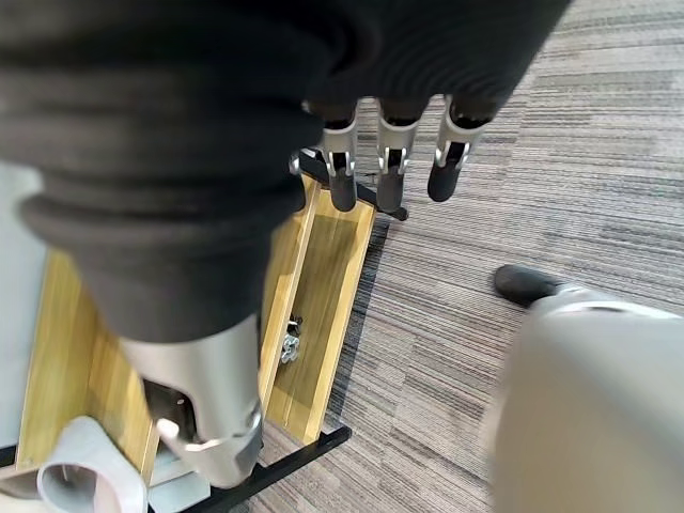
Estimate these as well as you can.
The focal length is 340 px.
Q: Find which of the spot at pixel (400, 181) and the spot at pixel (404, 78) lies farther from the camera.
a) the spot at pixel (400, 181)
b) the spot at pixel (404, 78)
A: a)
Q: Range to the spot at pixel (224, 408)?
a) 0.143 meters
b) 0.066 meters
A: b)
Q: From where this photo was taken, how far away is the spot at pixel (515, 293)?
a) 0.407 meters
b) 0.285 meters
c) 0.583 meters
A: c)
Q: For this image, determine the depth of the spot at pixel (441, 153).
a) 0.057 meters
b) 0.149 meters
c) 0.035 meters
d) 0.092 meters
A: b)
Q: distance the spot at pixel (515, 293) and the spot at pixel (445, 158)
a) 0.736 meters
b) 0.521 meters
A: b)
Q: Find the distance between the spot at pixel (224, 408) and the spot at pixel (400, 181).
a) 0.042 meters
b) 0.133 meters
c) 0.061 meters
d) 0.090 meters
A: b)
